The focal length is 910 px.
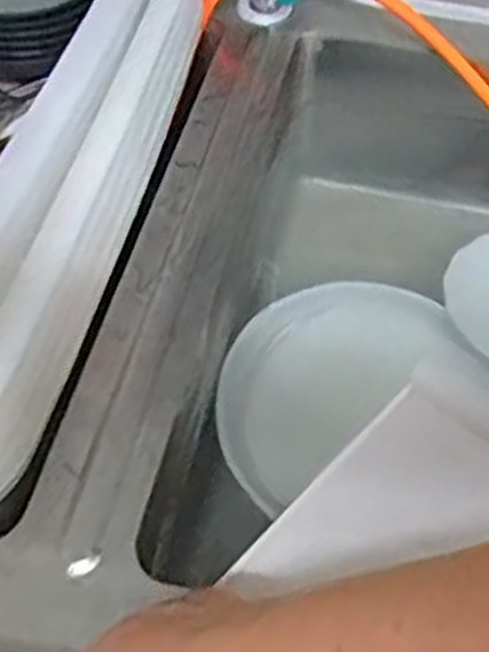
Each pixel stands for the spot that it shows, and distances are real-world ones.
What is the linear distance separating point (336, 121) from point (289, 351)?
0.26 meters

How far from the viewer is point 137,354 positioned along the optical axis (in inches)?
22.82

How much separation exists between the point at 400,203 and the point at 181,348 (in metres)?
0.35

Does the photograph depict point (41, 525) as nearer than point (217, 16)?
Yes

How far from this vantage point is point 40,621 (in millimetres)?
497

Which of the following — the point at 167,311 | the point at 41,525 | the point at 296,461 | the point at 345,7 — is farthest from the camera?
the point at 345,7

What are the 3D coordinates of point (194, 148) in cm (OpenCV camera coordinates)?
(-3.8, -13.4, 68.0)

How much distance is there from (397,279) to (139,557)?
16.01 inches

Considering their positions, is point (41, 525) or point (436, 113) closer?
point (41, 525)

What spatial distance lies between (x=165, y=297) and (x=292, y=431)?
0.602 ft

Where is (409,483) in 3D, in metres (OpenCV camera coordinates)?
(0.097, 0.091, 0.547)

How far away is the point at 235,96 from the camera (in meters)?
0.71

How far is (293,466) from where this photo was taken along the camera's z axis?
721 millimetres

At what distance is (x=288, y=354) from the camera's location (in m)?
0.74

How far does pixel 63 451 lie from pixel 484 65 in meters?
0.52

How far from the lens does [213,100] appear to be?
0.72 meters

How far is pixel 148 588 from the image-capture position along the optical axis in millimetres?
501

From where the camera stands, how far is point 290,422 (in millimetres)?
731

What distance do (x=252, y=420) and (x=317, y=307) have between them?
0.11 m

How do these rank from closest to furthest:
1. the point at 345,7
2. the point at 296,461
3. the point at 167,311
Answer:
the point at 167,311 → the point at 296,461 → the point at 345,7

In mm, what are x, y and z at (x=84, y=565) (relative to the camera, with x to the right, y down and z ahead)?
(-82, 123, 512)

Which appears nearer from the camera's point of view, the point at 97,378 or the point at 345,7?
the point at 97,378

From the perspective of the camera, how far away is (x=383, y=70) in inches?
32.69
